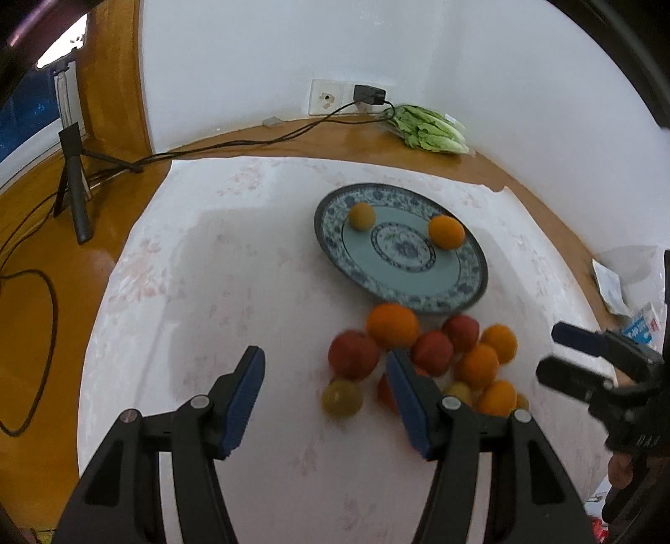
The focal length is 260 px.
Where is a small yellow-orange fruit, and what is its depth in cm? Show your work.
Location: (361, 216)
Edges: (362, 201), (362, 231)
Size in the image = 231 - 201 = 30 px
Real size ≈ 2.8 cm
Depth = focal length * real size / size in the image = 260 * 2.8 / 30 = 24.3 cm
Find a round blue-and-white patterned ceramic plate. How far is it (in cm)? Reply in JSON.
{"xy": [469, 289], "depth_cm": 20.6}
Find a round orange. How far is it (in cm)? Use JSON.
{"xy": [446, 231], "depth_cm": 22.2}
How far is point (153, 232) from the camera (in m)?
0.209
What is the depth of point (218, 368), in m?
0.148
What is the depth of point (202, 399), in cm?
7.3
